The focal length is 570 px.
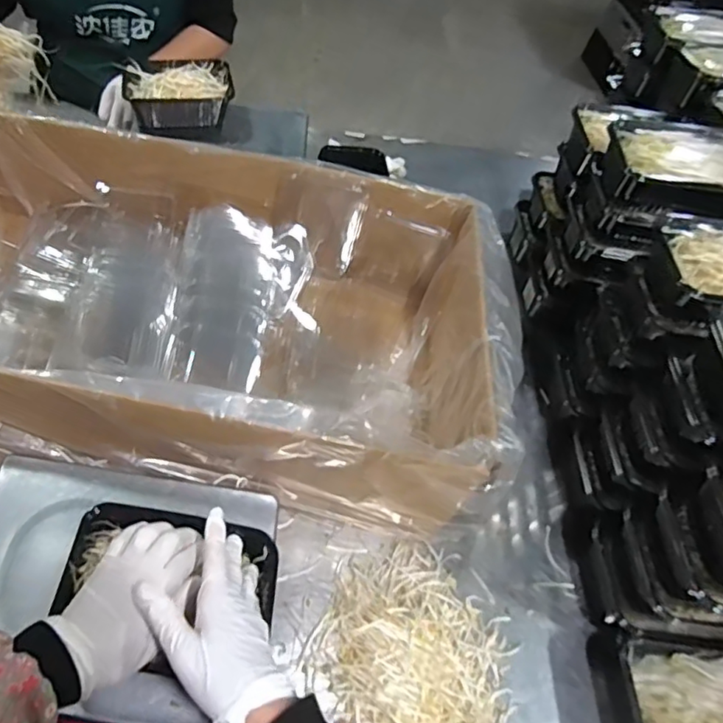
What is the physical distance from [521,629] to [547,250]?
0.536m

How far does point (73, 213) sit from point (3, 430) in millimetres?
382

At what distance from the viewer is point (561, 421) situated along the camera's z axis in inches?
33.88

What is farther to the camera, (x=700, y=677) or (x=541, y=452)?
(x=541, y=452)

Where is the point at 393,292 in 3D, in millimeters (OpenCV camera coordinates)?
(42, -114, 948)

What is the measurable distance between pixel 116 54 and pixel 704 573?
1.147m

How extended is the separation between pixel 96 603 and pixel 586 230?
763 millimetres

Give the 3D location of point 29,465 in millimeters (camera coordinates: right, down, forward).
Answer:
(-351, 110, 555)

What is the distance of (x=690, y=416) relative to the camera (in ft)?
2.129

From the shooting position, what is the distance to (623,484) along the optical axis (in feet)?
2.365

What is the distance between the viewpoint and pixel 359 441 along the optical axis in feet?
1.851

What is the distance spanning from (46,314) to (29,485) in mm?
280

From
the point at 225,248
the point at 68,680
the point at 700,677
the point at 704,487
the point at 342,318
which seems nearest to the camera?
the point at 68,680

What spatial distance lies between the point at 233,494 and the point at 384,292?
1.528ft

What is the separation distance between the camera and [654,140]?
30.89 inches

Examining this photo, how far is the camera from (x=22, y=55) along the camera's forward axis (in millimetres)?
762

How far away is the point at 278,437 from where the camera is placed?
0.553m

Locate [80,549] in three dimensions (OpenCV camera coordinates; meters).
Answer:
(-0.247, 0.165, 0.473)

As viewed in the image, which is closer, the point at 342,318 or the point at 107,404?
the point at 107,404

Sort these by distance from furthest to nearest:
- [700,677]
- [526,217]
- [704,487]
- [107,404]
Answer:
[526,217], [700,677], [704,487], [107,404]

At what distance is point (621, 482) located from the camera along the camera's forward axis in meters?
0.724

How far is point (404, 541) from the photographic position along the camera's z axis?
0.725m

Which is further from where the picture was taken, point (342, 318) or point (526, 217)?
point (526, 217)
